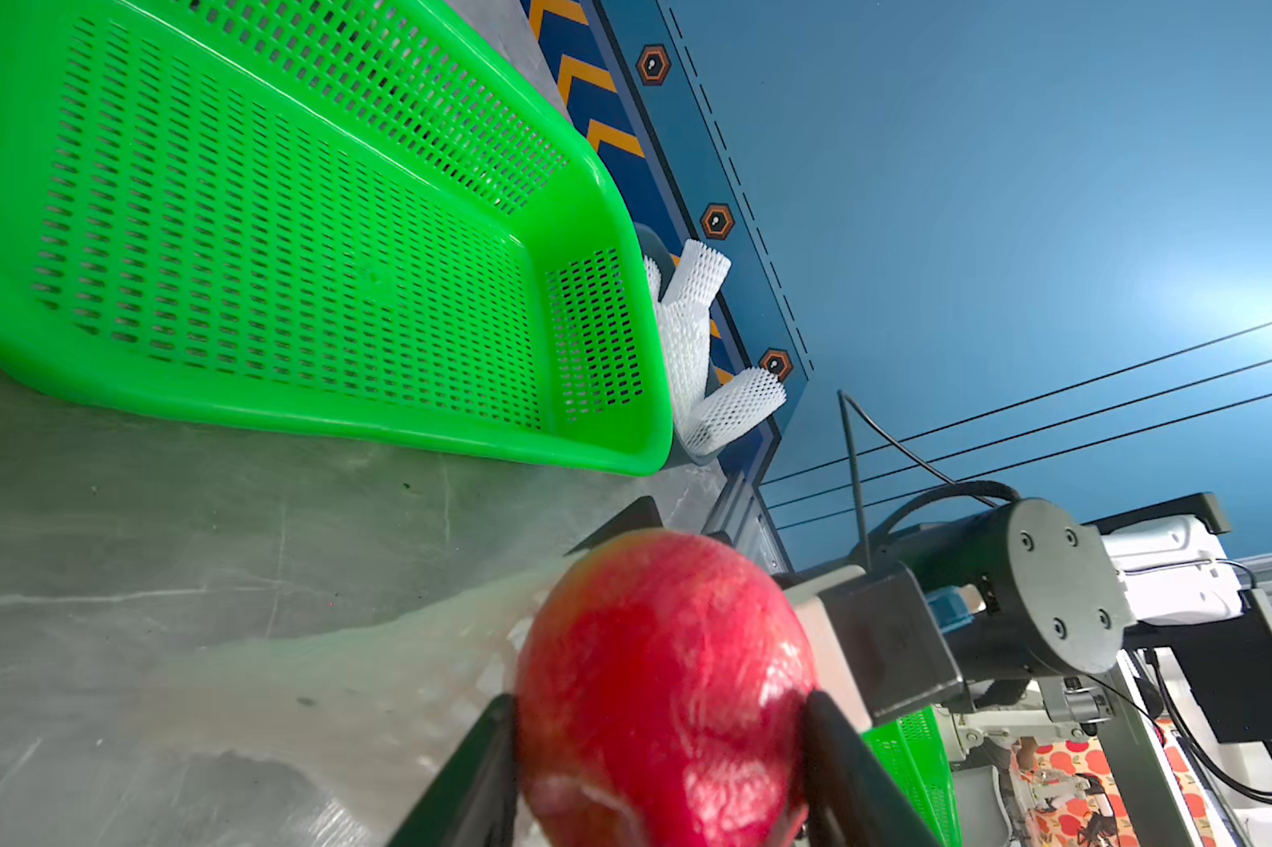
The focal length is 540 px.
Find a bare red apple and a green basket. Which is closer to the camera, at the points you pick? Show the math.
Bare red apple: pixel (667, 660), depth ≈ 8.5 cm
Green basket: pixel (261, 210), depth ≈ 28.8 cm
Comparison: 8.5 < 28.8
Closer: bare red apple
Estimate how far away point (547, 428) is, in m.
0.436
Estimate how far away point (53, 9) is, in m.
0.233
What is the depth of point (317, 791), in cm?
23.3
